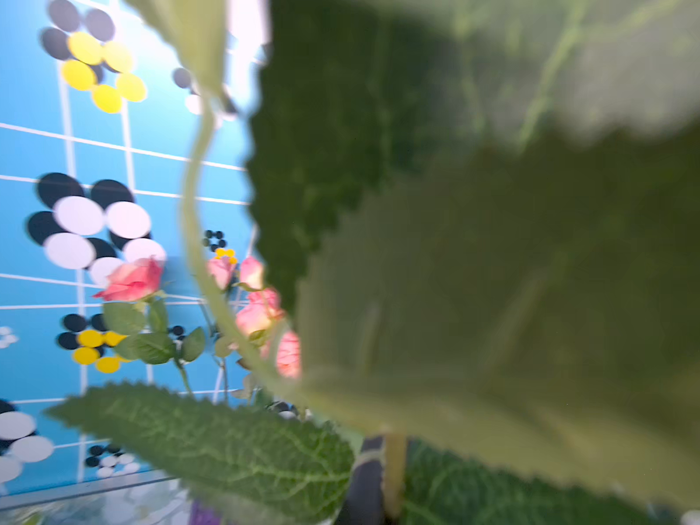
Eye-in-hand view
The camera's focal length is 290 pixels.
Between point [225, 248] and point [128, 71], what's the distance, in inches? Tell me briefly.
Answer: Approximately 10.3 inches.
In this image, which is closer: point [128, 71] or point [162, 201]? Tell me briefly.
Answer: Going with point [128, 71].
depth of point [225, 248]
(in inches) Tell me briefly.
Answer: 21.7 inches.
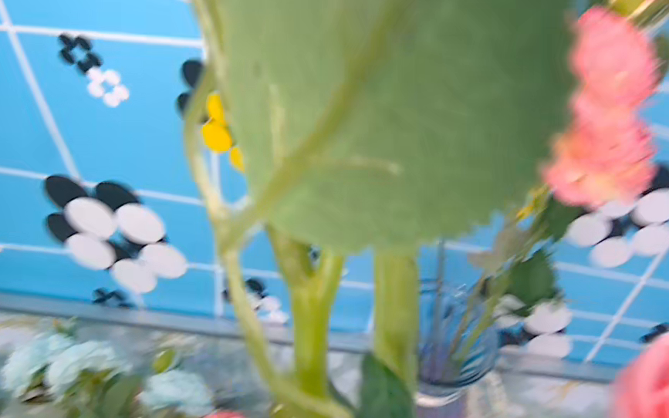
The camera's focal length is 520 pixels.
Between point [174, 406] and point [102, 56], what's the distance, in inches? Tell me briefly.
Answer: Approximately 12.3 inches.
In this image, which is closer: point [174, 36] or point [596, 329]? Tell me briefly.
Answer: Going with point [174, 36].
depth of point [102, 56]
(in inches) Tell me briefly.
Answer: 19.8 inches.
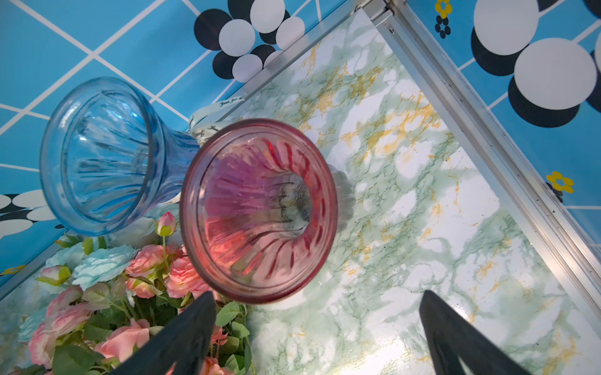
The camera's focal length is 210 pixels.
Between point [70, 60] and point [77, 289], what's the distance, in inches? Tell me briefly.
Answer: Approximately 11.9 inches.
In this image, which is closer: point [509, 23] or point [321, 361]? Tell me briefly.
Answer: Going with point [509, 23].
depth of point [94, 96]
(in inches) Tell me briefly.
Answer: 5.9 inches.
